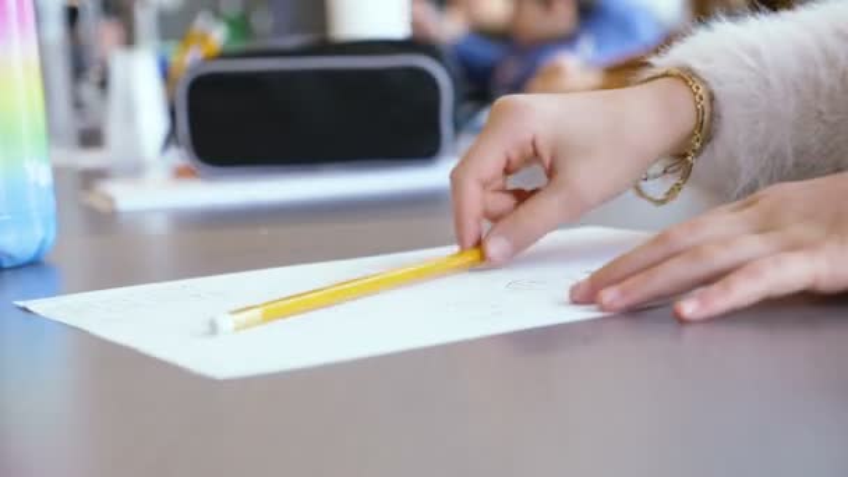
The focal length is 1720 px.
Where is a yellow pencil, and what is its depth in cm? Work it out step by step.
Location: (343, 293)
Edge pixels: (212, 327), (483, 257)
Size in the image = √((483 − 212)² + (327 − 257)²) = 280 px
Actual size ≈ 12.0 cm
Depth = focal length × actual size ÷ size in the image = 1720 × 12.0 ÷ 280 = 73.7 cm
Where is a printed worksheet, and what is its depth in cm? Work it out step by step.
Location: (347, 322)
Edge pixels: (24, 306), (643, 239)
Size in the image = √((643 − 24)² + (306 − 239)²) = 623 px
Actual size ≈ 26.9 cm
Depth = focal length × actual size ÷ size in the image = 1720 × 26.9 ÷ 623 = 74.3 cm
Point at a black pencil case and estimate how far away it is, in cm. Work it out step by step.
Location: (320, 106)
Edge pixels: (175, 117), (456, 98)
Size in the image = √((456 − 175)² + (117 − 98)²) = 282 px
Actual size ≈ 20.1 cm
Depth = focal length × actual size ÷ size in the image = 1720 × 20.1 ÷ 282 = 122.6 cm
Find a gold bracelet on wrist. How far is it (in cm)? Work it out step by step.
Location: (695, 144)
Edge pixels: (665, 204), (696, 76)
Size in the image = √((696 − 665)² + (204 − 76)²) = 132 px
Actual size ≈ 6.9 cm
Depth = focal length × actual size ÷ size in the image = 1720 × 6.9 ÷ 132 = 89.9 cm
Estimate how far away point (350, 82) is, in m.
1.219
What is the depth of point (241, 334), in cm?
70.2
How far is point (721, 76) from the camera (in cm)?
89.0
